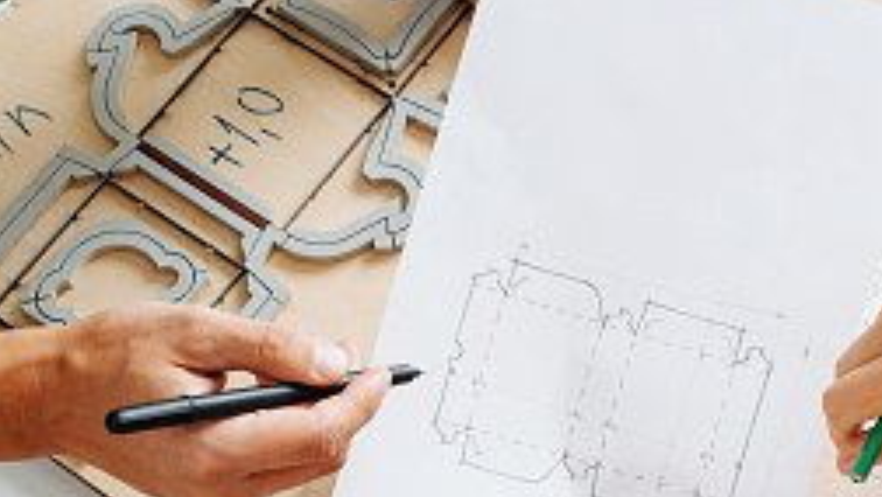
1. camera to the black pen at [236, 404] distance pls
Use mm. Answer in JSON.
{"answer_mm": 707}
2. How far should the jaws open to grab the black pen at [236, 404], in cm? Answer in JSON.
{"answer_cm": 0.9}
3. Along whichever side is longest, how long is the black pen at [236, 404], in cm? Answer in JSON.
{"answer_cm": 12.8}
